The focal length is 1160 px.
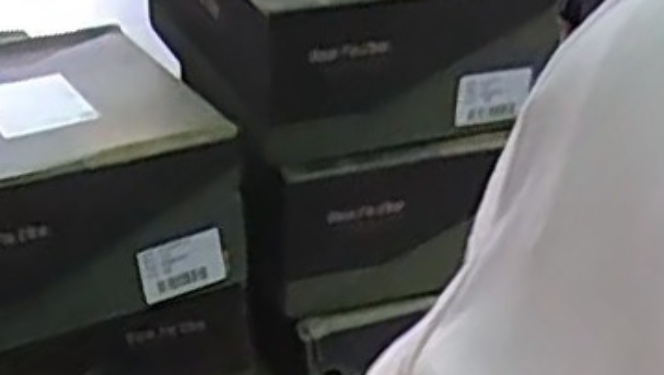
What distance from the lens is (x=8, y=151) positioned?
838 mm

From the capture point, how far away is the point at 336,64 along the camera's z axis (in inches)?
34.45

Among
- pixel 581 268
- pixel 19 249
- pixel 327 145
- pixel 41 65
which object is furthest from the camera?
pixel 41 65

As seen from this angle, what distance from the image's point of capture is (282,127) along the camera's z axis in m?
0.861

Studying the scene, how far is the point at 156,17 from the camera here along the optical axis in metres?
1.109

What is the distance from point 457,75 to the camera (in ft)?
3.046

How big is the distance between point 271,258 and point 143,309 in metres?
0.107

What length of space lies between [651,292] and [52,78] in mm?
799

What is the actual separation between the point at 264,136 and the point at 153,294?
14.8 cm

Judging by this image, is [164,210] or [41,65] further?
[41,65]

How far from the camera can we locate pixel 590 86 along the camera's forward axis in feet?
0.871

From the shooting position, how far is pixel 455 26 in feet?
2.991

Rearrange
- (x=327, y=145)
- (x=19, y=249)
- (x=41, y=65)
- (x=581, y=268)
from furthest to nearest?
1. (x=41, y=65)
2. (x=327, y=145)
3. (x=19, y=249)
4. (x=581, y=268)

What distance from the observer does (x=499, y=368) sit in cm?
25.4

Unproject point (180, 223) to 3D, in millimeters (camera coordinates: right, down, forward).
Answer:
(-113, 27, 864)

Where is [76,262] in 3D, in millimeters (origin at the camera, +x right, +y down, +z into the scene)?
(-185, 55, 835)

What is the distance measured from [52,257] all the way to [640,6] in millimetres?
618

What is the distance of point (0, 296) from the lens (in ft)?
2.663

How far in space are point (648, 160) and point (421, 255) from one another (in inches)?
28.15

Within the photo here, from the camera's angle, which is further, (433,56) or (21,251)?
(433,56)

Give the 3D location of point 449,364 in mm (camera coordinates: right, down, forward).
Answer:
(27, 40, 267)

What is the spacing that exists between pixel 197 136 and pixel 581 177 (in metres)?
0.620

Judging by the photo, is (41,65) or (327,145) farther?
(41,65)
